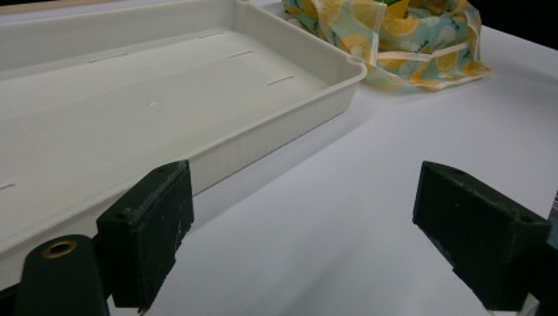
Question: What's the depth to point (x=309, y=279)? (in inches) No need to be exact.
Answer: Roughly 6 in from the viewpoint.

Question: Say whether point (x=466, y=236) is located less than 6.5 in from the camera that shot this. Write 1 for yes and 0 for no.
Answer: 1

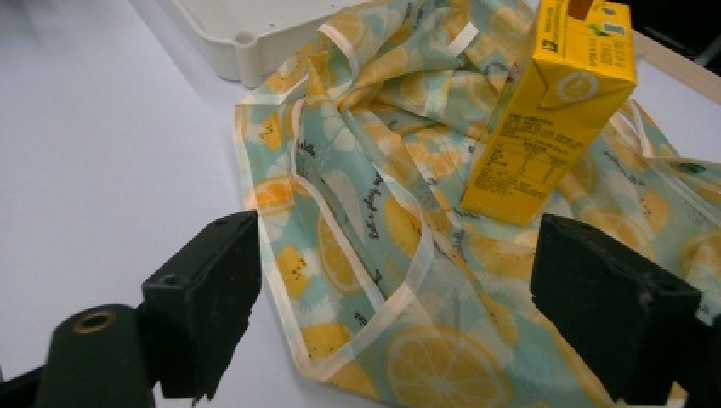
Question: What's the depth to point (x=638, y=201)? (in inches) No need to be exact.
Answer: Roughly 9 in from the viewpoint.

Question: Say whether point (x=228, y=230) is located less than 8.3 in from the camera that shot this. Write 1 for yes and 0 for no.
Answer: 1

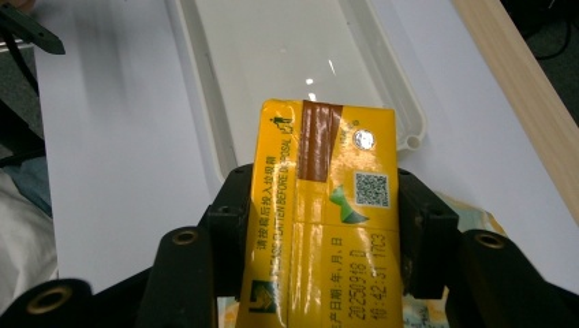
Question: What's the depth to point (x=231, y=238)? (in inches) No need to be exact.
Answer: Roughly 3 in from the viewpoint.

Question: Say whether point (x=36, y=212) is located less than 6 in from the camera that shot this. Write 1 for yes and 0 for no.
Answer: 0

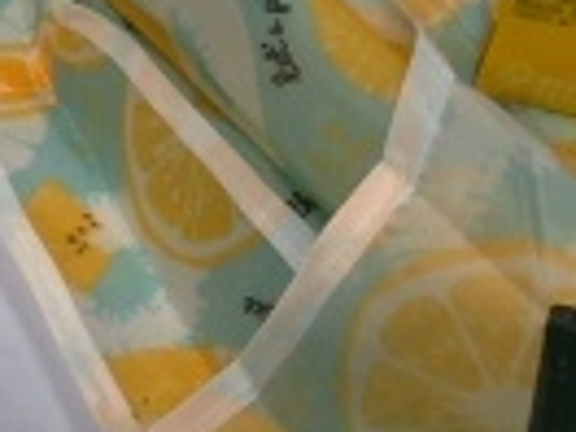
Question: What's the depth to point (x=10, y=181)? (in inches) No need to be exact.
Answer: Roughly 8 in from the viewpoint.

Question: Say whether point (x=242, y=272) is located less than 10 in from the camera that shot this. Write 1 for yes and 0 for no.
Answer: 1

